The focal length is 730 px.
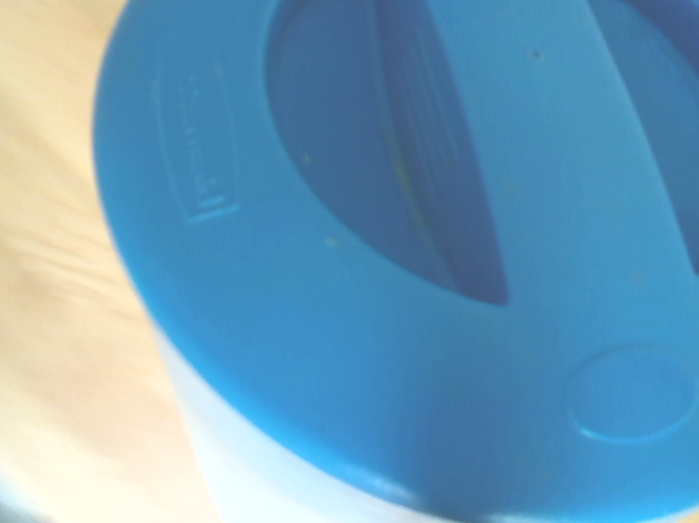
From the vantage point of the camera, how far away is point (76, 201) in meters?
0.370

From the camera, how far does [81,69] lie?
0.355 meters

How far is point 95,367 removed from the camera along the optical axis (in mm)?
389

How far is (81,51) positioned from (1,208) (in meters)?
0.088

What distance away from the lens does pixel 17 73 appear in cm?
35.2

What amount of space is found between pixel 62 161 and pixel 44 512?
19.3 cm

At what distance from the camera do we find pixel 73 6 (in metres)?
0.347

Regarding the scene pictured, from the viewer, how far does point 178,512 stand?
1.365 feet

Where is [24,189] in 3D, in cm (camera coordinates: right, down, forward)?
(-16.0, -3.6, 36.6)

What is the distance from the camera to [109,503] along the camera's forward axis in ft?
1.346

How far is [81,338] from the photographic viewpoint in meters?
0.385

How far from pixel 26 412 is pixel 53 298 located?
65 mm

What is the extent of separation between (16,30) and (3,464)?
225 millimetres

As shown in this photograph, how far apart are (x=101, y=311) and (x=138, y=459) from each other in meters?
0.085

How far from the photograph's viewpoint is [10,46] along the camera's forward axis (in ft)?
1.142

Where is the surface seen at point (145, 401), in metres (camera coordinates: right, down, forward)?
(-0.108, 0.074, 0.395)

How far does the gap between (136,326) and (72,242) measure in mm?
54

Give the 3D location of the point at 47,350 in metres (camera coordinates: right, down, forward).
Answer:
(-0.156, 0.046, 0.385)
